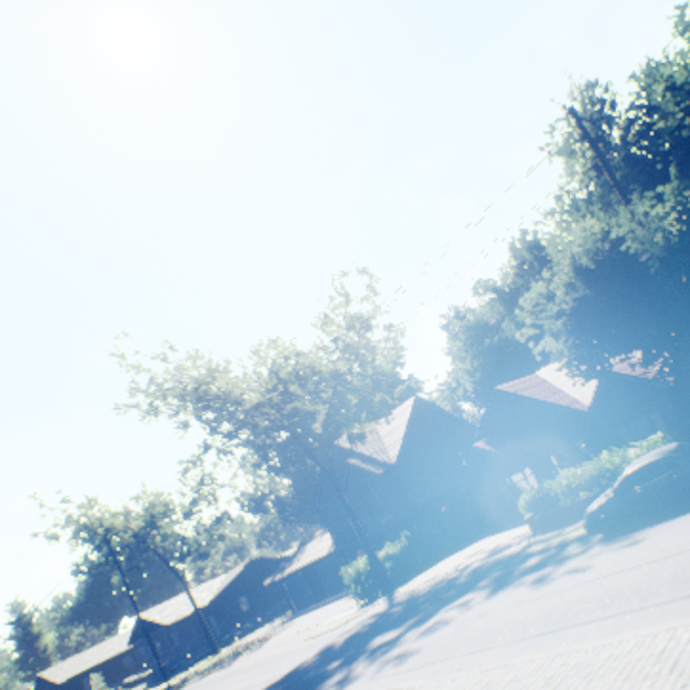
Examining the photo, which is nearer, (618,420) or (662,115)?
(662,115)

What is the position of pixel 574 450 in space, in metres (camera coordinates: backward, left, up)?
(-33.29, -13.42, -6.23)

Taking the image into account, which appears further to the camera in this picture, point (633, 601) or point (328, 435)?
point (328, 435)

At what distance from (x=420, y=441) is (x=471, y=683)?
117 feet

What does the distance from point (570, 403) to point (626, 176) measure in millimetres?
16337

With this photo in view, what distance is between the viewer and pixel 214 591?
66443 mm

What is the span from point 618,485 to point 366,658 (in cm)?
969

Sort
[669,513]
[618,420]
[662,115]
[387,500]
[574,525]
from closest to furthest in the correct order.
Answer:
[669,513] < [662,115] < [574,525] < [618,420] < [387,500]

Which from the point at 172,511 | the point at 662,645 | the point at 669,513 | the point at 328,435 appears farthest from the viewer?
the point at 172,511

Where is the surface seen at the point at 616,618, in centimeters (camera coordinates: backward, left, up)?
(-1028, -505, -511)

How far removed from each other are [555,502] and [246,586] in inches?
2006

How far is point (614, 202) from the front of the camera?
73.4ft

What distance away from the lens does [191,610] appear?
205 feet

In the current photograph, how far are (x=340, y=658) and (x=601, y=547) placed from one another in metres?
10.5

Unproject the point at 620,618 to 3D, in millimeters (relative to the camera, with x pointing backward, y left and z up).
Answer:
(-10179, -5073, -5064)

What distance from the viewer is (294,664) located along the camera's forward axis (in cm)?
2566

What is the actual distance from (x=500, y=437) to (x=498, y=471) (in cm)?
223

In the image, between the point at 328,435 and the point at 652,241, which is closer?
the point at 652,241

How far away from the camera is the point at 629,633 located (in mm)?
9277

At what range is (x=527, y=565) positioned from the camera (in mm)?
19709

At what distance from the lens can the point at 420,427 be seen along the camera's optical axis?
47325 millimetres

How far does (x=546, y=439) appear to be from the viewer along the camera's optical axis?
34.6 metres

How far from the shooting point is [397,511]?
4264 centimetres
